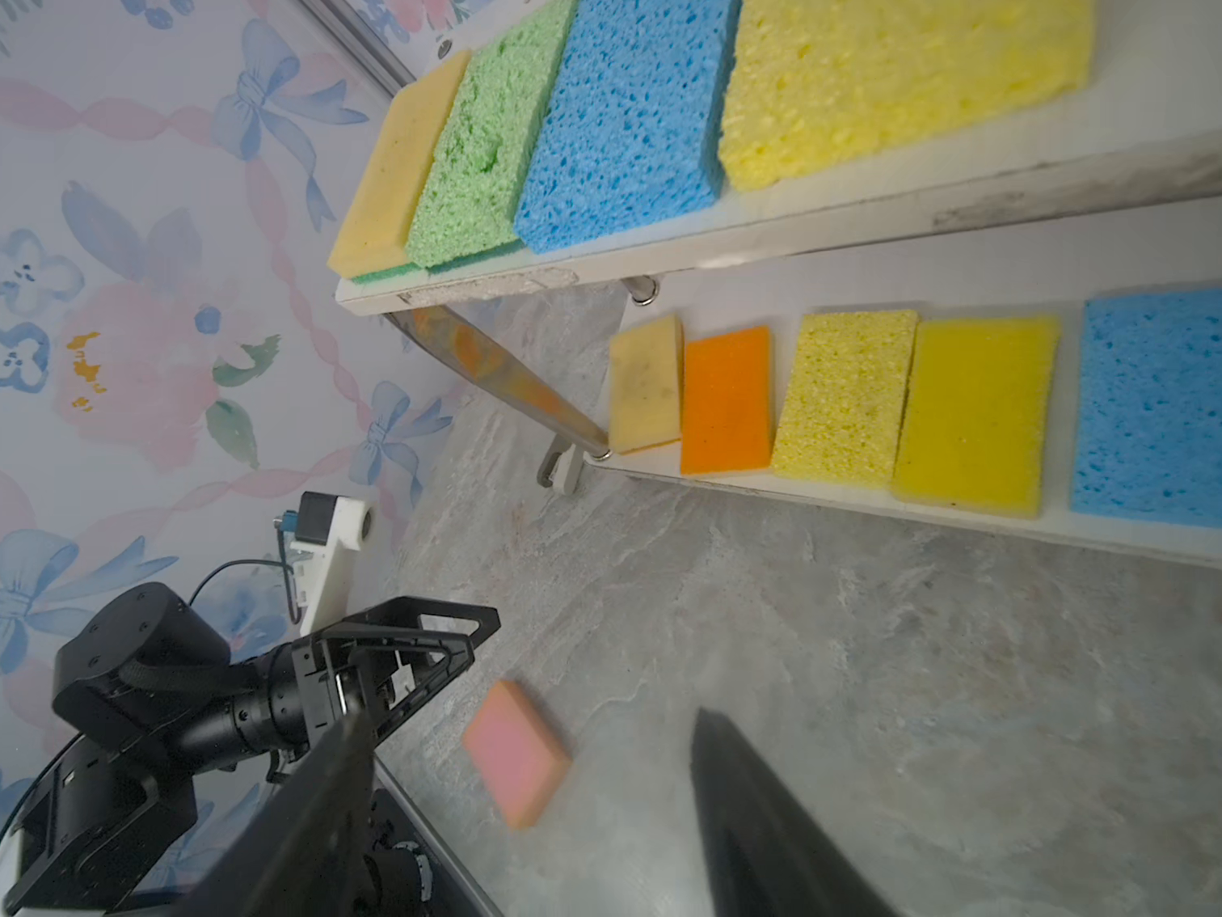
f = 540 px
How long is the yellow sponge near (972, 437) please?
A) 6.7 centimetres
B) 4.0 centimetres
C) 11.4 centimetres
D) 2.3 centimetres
C
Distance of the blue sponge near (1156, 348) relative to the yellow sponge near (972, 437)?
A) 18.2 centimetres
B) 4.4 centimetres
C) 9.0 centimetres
C
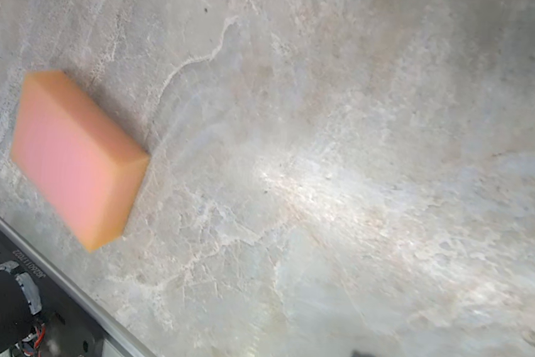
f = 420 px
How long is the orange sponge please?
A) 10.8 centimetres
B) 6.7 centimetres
A
